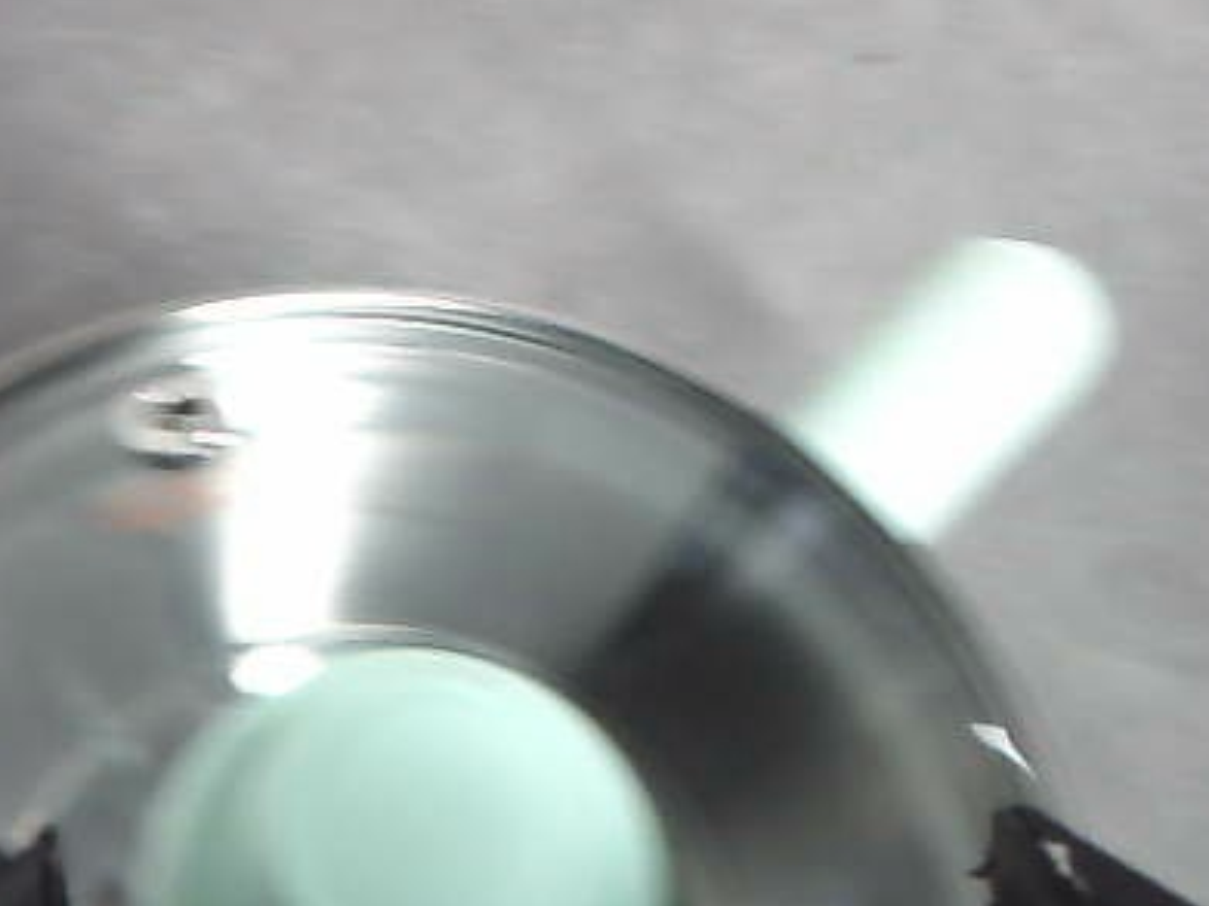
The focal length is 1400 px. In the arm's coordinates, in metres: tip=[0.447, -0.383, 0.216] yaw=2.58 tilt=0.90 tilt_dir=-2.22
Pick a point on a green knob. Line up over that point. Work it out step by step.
Green knob: at (406, 901)
Where the gripper would land: (541, 858)
Offset right in the image ≈ -0.012 m
Offset up in the image ≈ -0.005 m
Image right, in the arm's axes = (cos(yaw), sin(yaw)) = (cos(2.58), sin(2.58)) = (-0.846, 0.533)
Image up, in the arm's axes = (-sin(yaw), cos(yaw)) = (-0.533, -0.846)
Move = offset right × image right + offset up × image up = -0.012 × (-0.846, 0.533) + (-0.005) × (-0.533, -0.846) = (0.013, -0.002) m
New position = tip + move = (0.447, -0.383) + (0.013, -0.002) = (0.460, -0.385) m
Length of the move = √(0.013² + (-0.002)²) = 0.013 m
Lined up before the move (within 0.02 m)? 0.013 < 0.02, so yes
